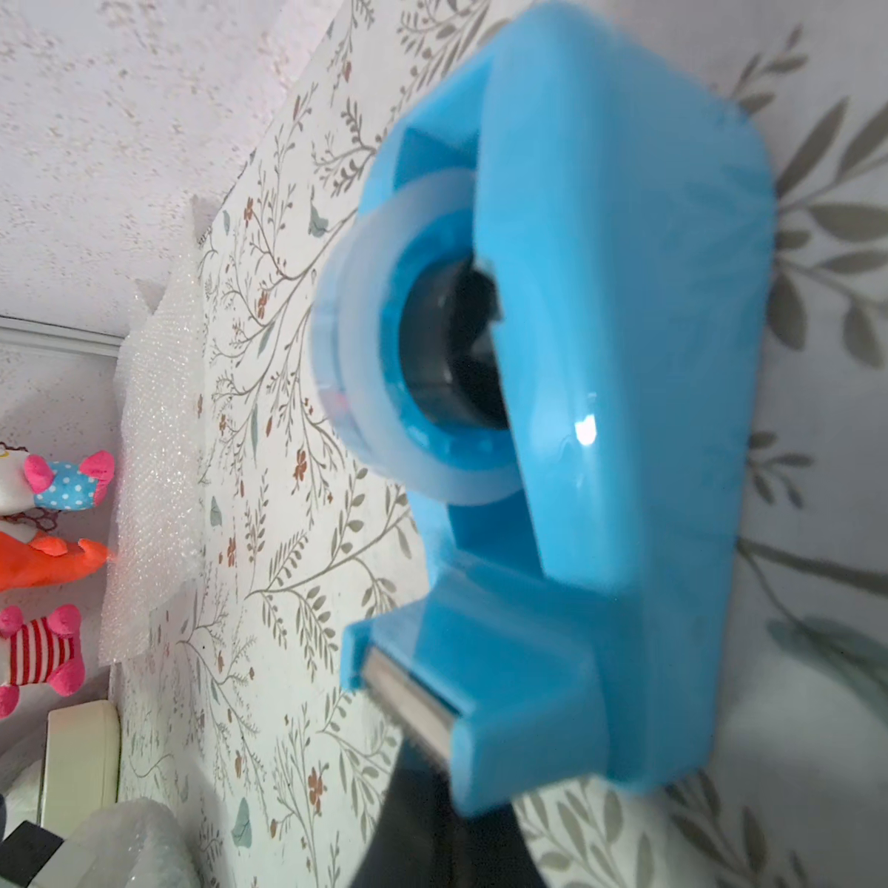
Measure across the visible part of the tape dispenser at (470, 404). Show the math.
True size ≈ 6.4 cm
Opposite edges: (314, 385), (749, 438)
Size in the image = sqrt((749 - 314)^2 + (438 - 385)^2) = 438 px
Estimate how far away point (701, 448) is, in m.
0.066
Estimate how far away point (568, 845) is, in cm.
9.6
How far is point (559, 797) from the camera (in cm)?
9.8
